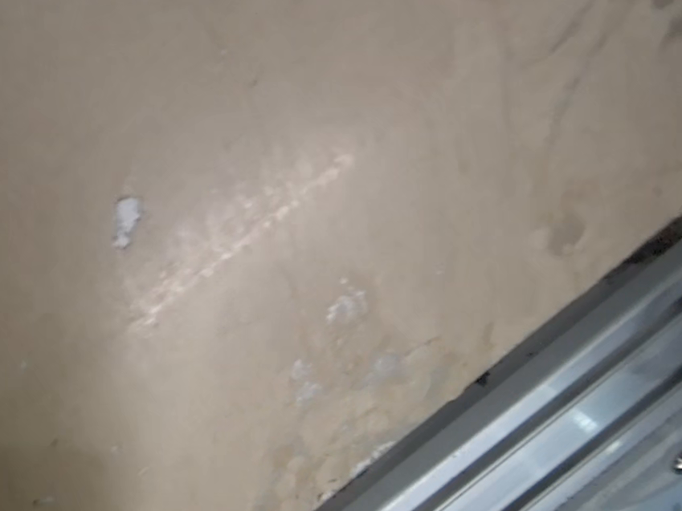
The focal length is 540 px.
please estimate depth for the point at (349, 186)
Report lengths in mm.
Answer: 145 millimeters
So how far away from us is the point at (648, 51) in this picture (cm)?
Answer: 18.2 centimeters
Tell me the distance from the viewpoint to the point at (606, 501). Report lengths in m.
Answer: 0.237 meters
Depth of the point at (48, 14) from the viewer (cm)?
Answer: 10.1 centimeters
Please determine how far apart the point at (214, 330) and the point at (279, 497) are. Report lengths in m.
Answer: 0.059 meters
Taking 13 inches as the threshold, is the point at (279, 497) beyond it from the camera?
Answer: no
